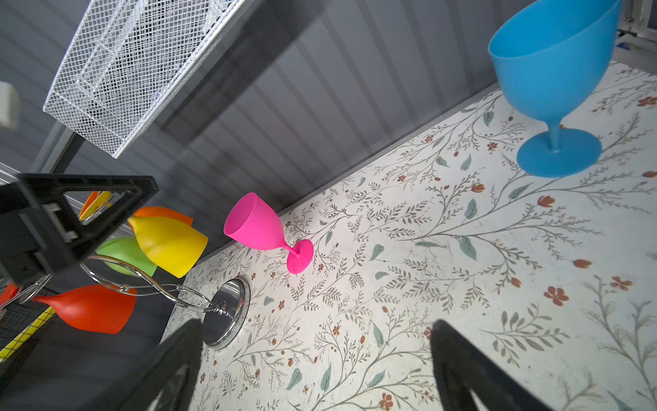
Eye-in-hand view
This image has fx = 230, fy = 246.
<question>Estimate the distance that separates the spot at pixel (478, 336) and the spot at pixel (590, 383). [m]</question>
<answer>0.078 m</answer>
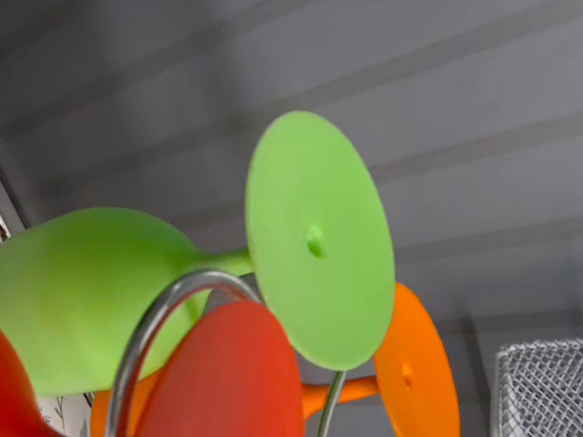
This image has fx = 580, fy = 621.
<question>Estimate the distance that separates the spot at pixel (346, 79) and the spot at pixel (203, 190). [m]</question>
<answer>0.128 m</answer>
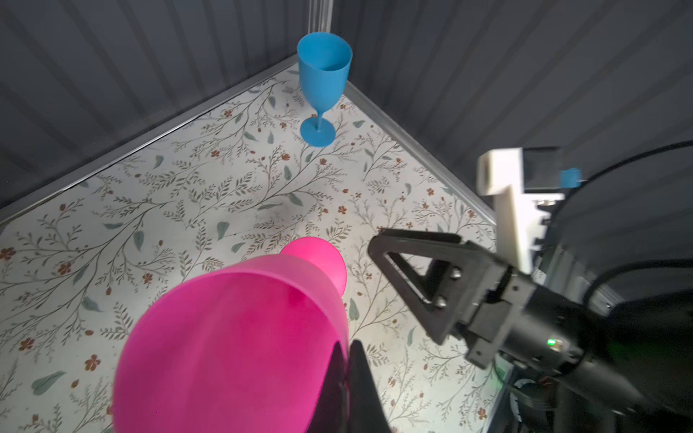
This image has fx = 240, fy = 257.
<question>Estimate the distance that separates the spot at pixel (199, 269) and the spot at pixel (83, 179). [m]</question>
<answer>0.244 m</answer>
